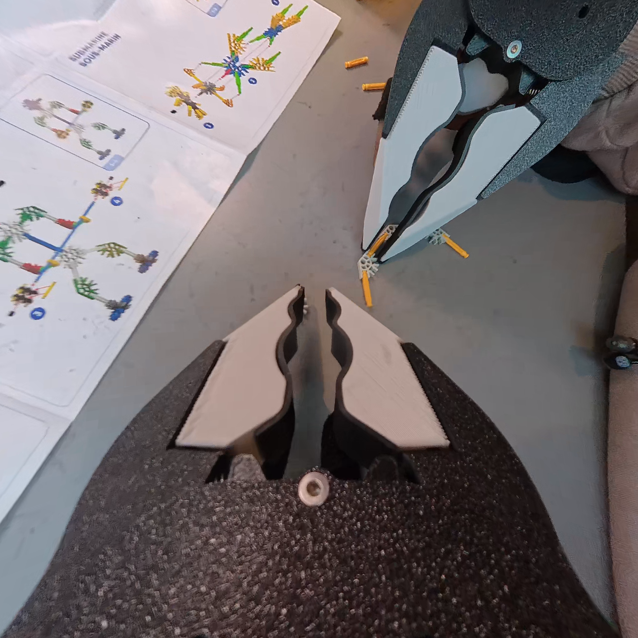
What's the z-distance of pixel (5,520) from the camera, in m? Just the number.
0.117
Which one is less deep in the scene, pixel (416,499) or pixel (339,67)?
pixel (416,499)
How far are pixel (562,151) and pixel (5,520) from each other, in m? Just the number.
0.448
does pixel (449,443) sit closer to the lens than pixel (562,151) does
Yes.
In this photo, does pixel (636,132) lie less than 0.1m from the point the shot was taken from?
No.
